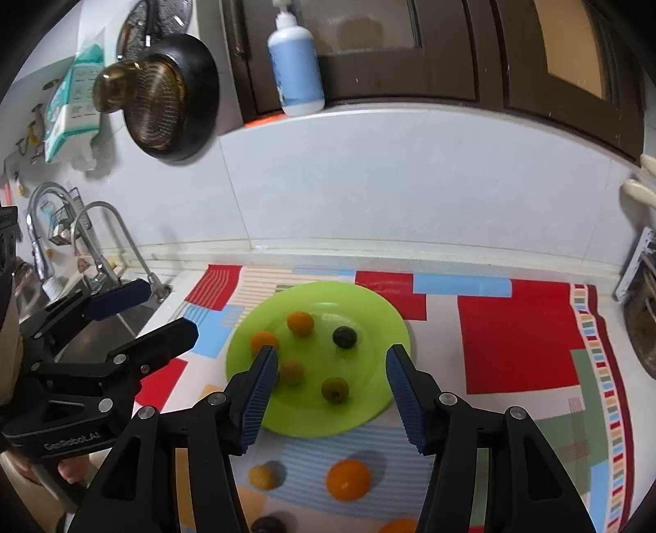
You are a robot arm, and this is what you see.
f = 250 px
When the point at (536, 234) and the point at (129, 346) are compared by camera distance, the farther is the point at (536, 234).
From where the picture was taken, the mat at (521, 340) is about 254 mm away.
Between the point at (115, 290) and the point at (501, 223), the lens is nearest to the point at (115, 290).
